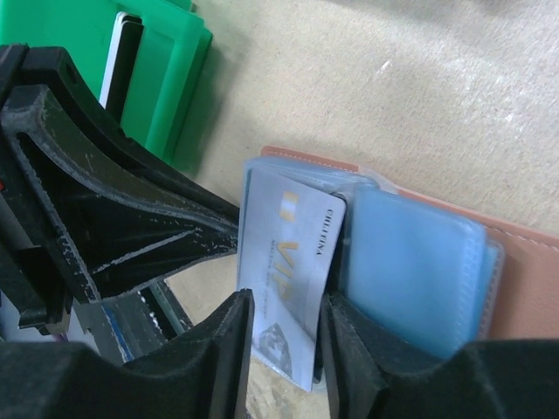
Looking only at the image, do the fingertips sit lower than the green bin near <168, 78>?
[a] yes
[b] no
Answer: a
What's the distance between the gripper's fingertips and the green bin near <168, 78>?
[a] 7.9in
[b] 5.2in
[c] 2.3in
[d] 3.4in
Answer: b
